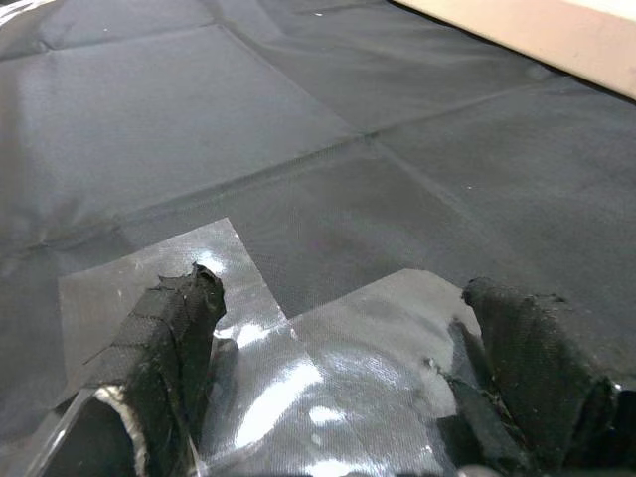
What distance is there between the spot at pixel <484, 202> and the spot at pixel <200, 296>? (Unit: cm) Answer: ~11.8cm.
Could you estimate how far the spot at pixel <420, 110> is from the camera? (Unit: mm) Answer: ~211mm.
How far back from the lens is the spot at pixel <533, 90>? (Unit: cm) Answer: ~22.5cm.
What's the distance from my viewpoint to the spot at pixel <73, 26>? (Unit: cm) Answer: ~29.5cm.
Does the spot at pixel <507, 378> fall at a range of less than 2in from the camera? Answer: No.
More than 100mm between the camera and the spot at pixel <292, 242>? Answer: Yes.
